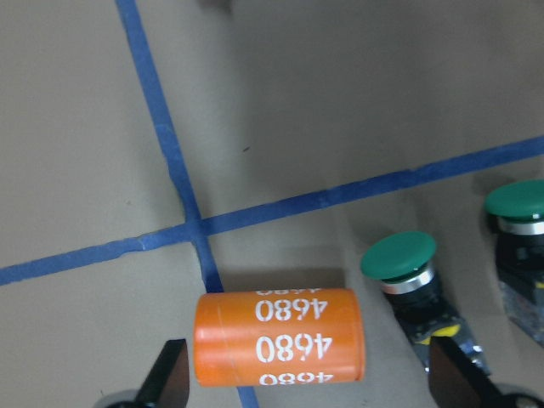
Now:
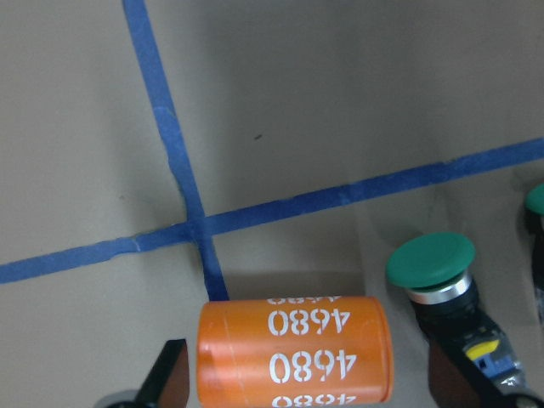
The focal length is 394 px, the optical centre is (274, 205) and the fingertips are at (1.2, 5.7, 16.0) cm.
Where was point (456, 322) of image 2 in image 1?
[423, 310]
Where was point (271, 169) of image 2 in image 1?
[258, 177]
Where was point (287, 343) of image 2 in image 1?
[271, 328]
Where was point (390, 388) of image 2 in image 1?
[363, 368]
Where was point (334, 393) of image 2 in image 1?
[313, 371]
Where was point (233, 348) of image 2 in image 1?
[225, 333]
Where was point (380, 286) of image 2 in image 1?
[358, 280]
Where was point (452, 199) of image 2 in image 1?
[420, 202]
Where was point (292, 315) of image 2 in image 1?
[277, 304]
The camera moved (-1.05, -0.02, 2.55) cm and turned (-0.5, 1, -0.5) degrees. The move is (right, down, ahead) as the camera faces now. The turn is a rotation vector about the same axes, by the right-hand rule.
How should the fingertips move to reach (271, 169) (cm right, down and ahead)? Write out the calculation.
Match in image 1: (258, 177)
Lens distortion: small
Without the rotation = (258, 177) rotated by (0.5, -1, 0.5) degrees = (251, 173)
Disparity in x = 251 - 271 = -20 px
Pixels from centre = 251 - 274 = -23 px
Depth = (focal length * move right - pixels from centre * move ahead) / disparity = (394 * (-1.05) - (-23) * 2.55) / (-20) = (-413.7 - (-58.65)) / (-20) = -355.05 / (-20) = 17.8 cm
Right of the camera = (x - centre x) * depth / focal length = (271 - 274) * 17.8 / 394 = -0.1 cm
Down from the camera = (y - centre y) * depth / focal length = (169 - 205) * 17.8 / 394 = -1.6 cm
Offset = (right, down, depth) - fingertips = (-0.1, -1.6, 17.8) - (1.2, 5.7, 16.0) = (-1.3, -7.3, 1.8) cm
Between the fingers? no
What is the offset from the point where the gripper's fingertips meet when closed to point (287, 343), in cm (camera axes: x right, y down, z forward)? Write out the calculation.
Match in image 1: (271, 328)
Lens distortion: small
Without the rotation = (271, 328) rotated by (0.5, -1, 0.5) degrees = (263, 324)
Disparity in x = 263 - 287 = -24 px
Pixels from centre = 263 - 274 = -11 px
Depth = (focal length * move right - pixels from centre * move ahead) / disparity = (394 * (-1.05) - (-11) * 2.55) / (-24) = (-413.7 - (-28.05)) / (-24) = -385.65 / (-24) = 16.1 cm
Right of the camera = (x - centre x) * depth / focal length = (287 - 274) * 16.1 / 394 = 0.5 cm
Down from the camera = (y - centre y) * depth / focal length = (343 - 205) * 16.1 / 394 = 5.6 cm
Offset = (right, down, depth) - fingertips = (0.5, 5.6, 16.1) - (1.2, 5.7, 16.0) = (-0.7, -0.1, 0.1) cm
Between the fingers? yes
